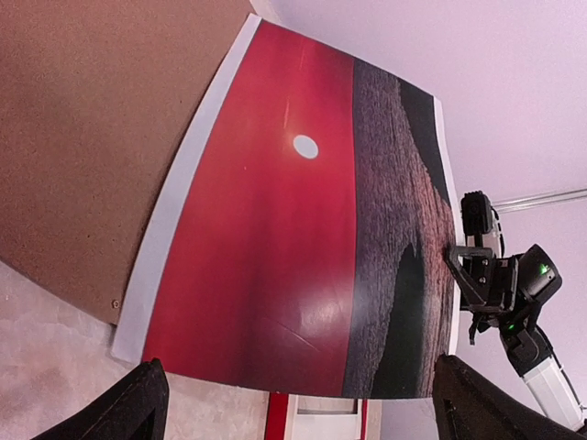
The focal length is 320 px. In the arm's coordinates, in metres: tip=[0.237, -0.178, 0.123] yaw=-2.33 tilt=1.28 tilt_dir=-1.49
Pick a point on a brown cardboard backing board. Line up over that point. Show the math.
Brown cardboard backing board: at (105, 78)
Spot straight below the gripper: (97, 351)
Error right in the image ≈ -0.033 m (measured parallel to the ground, though from here the point appears right of the landing spot)
Error up in the image ≈ 0.156 m
Image right, in the arm's axes = (cos(yaw), sin(yaw)) = (cos(-2.33), sin(-2.33)) = (-0.688, -0.725)
Image up, in the arm's axes = (-sin(yaw), cos(yaw)) = (0.725, -0.688)
Move = error right × image right + error up × image up = -0.033 × (-0.688, -0.725) + 0.156 × (0.725, -0.688) = (0.136, -0.083) m
Target = tip + move = (0.237, -0.178) + (0.136, -0.083) = (0.373, -0.261) m
Length of the move = √(0.136² + (-0.083)²) = 0.159 m
Lined up to begin with (within 0.02 m)? 0.159 ≥ 0.02, so no
